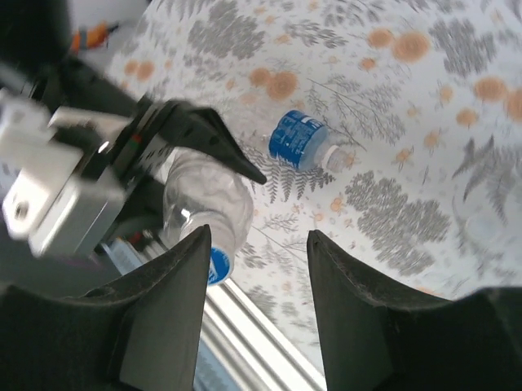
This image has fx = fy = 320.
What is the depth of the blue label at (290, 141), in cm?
37.0
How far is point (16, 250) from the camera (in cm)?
63.3
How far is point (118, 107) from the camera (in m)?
0.208
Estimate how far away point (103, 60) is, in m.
0.687
